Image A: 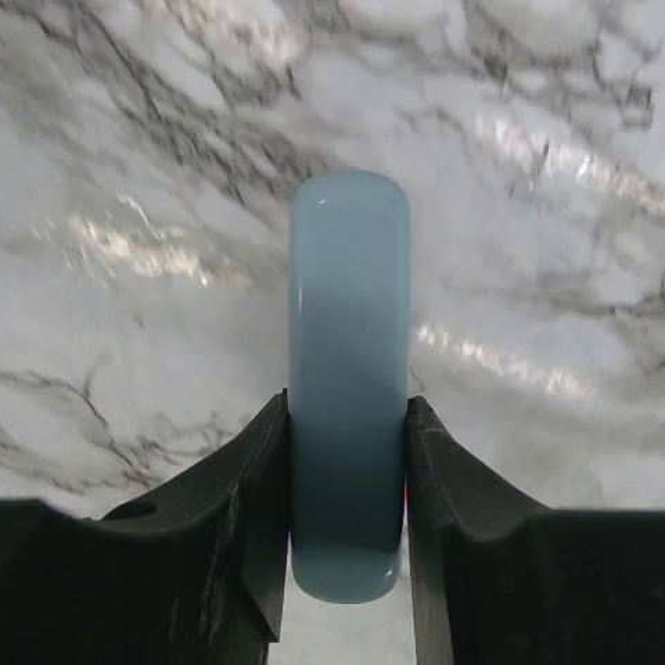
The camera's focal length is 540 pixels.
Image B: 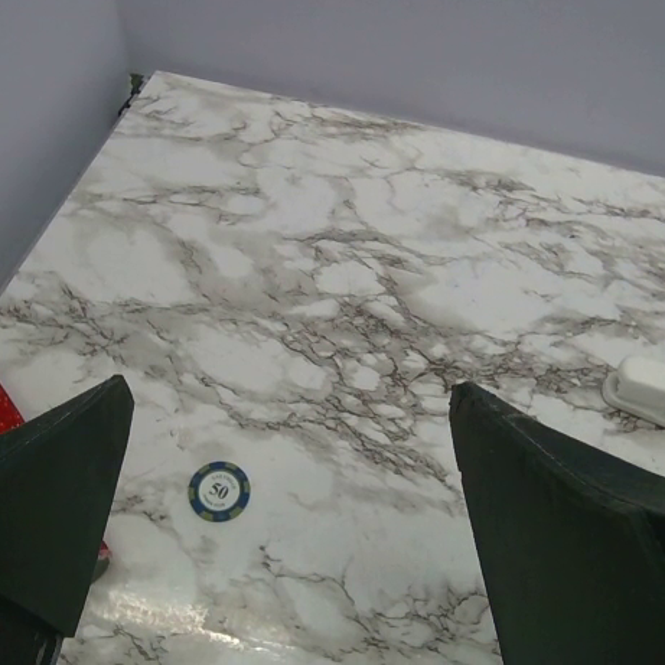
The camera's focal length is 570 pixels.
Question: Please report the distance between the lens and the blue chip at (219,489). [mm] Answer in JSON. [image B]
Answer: {"estimate_mm": 369}

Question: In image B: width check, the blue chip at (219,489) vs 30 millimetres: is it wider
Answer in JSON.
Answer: {"estimate": true}

